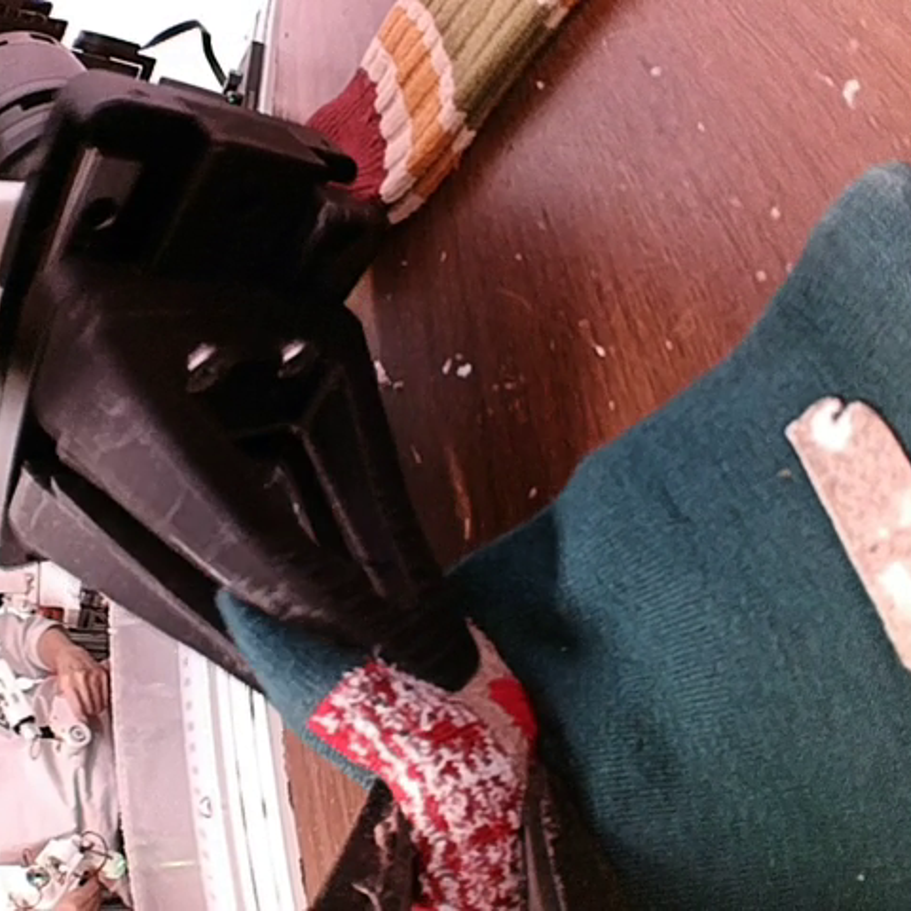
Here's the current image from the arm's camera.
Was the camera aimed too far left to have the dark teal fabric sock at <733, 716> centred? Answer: Yes.
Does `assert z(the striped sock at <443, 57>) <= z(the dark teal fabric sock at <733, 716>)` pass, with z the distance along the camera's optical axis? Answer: No.
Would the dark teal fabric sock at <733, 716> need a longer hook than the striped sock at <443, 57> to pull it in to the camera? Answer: No.
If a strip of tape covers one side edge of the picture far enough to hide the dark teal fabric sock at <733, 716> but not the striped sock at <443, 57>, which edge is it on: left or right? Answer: Right.
